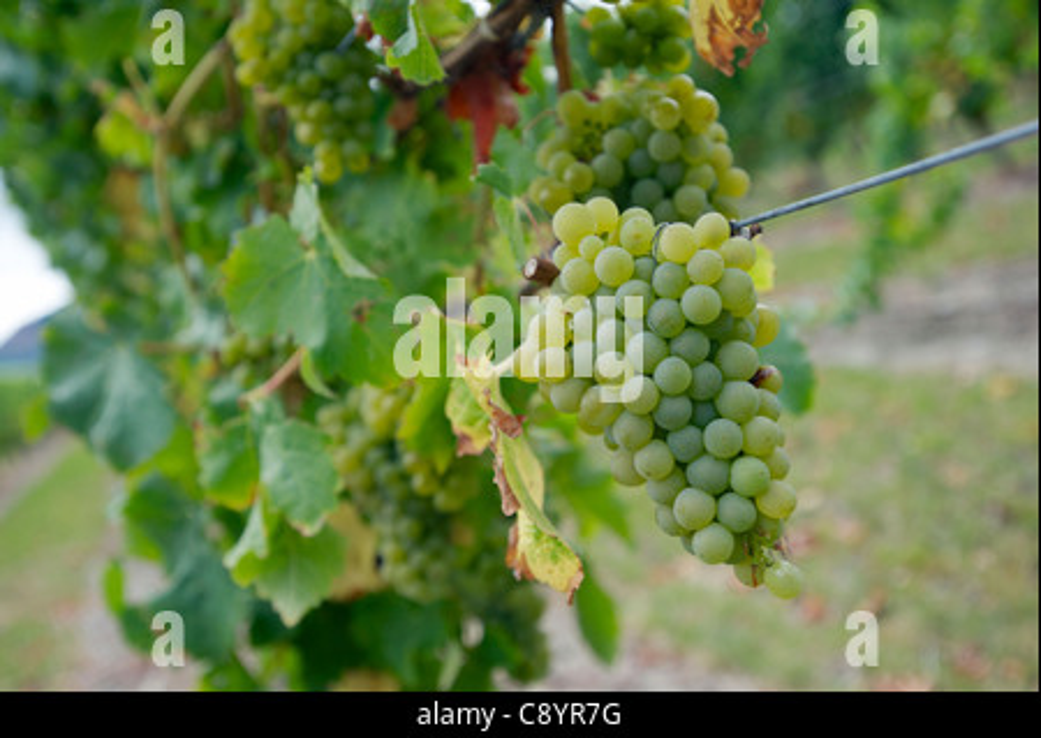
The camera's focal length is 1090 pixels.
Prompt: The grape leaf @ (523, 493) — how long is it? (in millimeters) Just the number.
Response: 87

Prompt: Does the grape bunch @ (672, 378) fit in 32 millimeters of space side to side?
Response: no

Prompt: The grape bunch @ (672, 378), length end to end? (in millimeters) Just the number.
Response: 143

